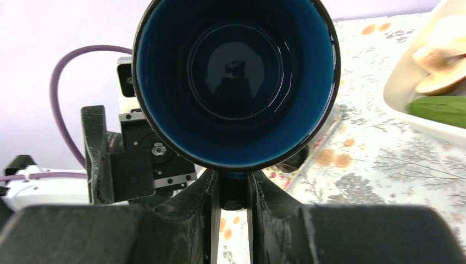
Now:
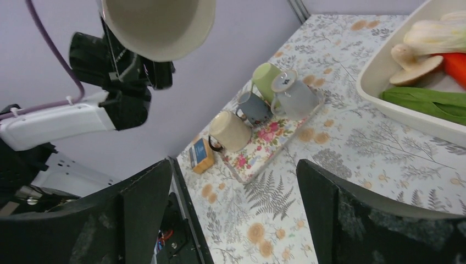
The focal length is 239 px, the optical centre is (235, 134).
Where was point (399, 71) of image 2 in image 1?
[427, 78]
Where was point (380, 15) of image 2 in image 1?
[392, 16]
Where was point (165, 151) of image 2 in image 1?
hidden
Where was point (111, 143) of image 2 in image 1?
hidden
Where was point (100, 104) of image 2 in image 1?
moved
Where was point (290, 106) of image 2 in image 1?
hidden
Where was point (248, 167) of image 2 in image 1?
hidden
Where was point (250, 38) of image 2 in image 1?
hidden
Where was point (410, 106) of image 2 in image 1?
[449, 120]
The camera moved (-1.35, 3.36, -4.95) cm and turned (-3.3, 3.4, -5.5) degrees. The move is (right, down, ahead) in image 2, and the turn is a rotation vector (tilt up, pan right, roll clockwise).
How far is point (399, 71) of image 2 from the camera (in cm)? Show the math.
Match in image 1: (427, 78)
Lens distortion: small
Without the rotation = (427, 78) rotated by (3.3, -3.4, 5.5) degrees = (412, 84)
Shift in x = 412 - 399 = 13 px
Pixels from centre = 412 - 235 = 177 px
Depth = (focal length × move right - pixels from centre × move ahead) / shift = (239 × (-1.35) - 177 × (-4.95)) / 13 = (-322.65 - (-876.15)) / 13 = 553.5 / 13 = 42.6 cm
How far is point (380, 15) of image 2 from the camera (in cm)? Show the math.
Match in image 1: (392, 16)
Lens distortion: small
Without the rotation = (392, 16) rotated by (3.3, -3.4, 5.5) degrees = (387, 18)
Shift in x = 387 - 380 = 7 px, too small to triangulate
Estimated depth ≈ 60.4 cm
